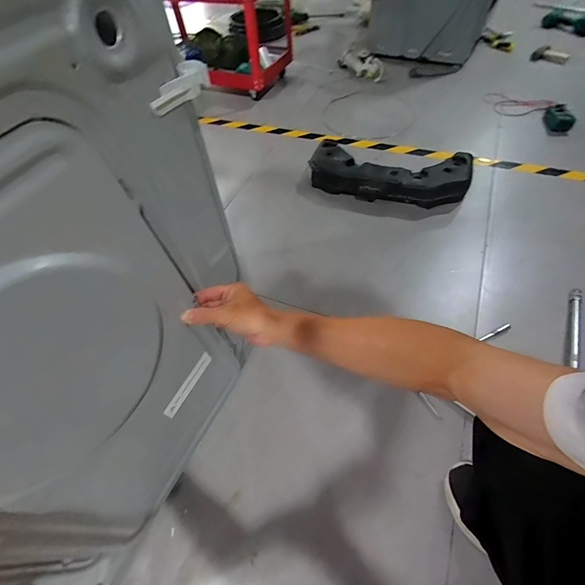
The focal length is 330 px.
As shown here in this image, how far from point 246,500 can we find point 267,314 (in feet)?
1.35

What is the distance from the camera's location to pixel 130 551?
58.2 centimetres

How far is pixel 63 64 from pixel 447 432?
71.4 cm

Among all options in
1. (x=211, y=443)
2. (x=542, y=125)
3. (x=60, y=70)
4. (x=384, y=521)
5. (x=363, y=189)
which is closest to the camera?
(x=60, y=70)

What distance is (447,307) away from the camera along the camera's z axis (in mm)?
848

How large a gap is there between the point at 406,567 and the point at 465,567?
92 millimetres

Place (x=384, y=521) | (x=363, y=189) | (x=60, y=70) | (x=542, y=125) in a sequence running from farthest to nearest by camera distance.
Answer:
1. (x=542, y=125)
2. (x=363, y=189)
3. (x=384, y=521)
4. (x=60, y=70)

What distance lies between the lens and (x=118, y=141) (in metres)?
0.28

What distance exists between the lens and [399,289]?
87.3 centimetres

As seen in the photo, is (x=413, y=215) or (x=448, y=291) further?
(x=413, y=215)

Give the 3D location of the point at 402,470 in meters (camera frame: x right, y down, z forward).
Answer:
(0.203, 0.329, 0.618)

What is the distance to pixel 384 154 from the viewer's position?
1.22m

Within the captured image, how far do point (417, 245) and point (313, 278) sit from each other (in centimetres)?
28.7

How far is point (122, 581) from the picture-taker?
1.852ft

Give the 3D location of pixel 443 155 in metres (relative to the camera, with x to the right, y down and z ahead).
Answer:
(0.527, -0.479, 1.169)

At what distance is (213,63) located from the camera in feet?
5.10

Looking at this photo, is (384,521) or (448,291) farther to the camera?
(448,291)

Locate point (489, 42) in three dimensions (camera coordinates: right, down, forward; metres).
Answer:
(1.012, -1.286, 1.720)

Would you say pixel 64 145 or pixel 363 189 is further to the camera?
pixel 363 189

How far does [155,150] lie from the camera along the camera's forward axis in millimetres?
320

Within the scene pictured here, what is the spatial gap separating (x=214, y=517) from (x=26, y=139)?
639mm

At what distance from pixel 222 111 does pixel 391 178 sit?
1.08m

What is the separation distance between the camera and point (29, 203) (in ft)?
0.78
